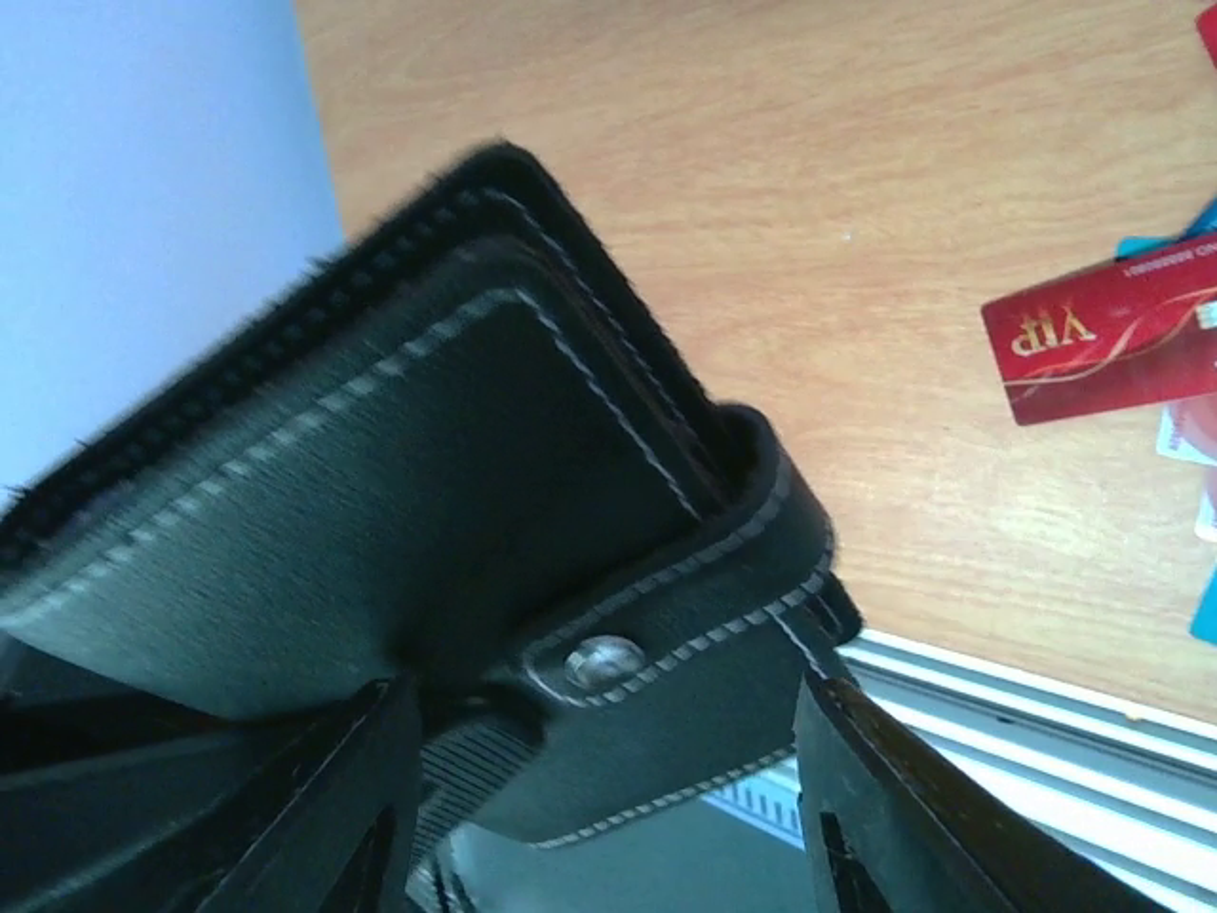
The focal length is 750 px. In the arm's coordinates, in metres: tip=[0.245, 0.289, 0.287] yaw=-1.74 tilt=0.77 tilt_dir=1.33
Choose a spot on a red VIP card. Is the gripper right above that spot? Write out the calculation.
Red VIP card: pixel (1117, 333)
Going straight down, the gripper lands at: (650, 685)
Gap right in the picture ≈ -0.001 m
Gap up in the picture ≈ 0.001 m
Picture right, in the arm's axes = (cos(yaw), sin(yaw)) = (cos(-1.74), sin(-1.74)) = (-0.168, -0.986)
Picture up, in the arm's axes = (-sin(yaw), cos(yaw)) = (0.986, -0.168)
Move = gap right × picture right + gap up × picture up = -0.001 × (-0.168, -0.986) + 0.001 × (0.986, -0.168) = (0.001, 0.001) m
Goal = tip + move = (0.245, 0.289) + (0.001, 0.001) = (0.246, 0.290) m
Length of the move = √(0.001² + 0.001²) = 0.001 m
Lined up (within 0.02 m)? 0.001 < 0.02, so yes
